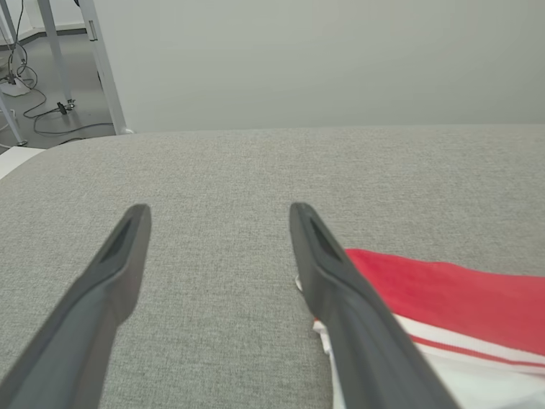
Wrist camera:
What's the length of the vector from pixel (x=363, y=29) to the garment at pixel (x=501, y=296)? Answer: Approximately 0.470 metres
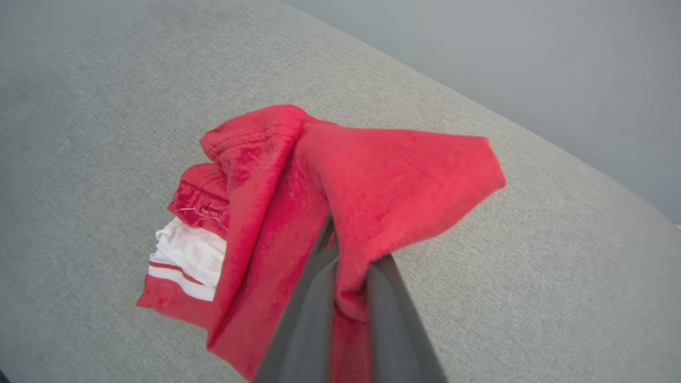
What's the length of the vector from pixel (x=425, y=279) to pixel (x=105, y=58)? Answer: Approximately 0.421 metres
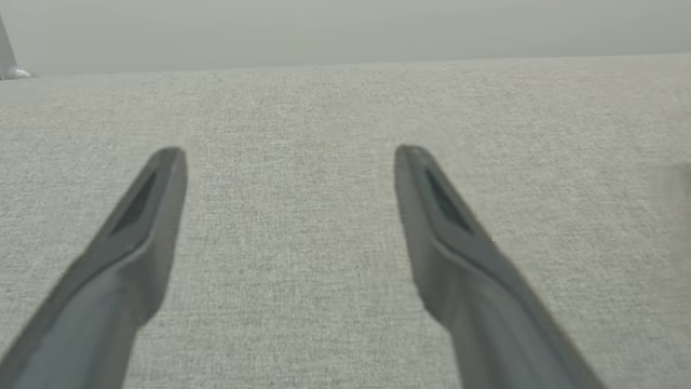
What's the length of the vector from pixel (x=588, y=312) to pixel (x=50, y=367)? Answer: Approximately 0.225 metres
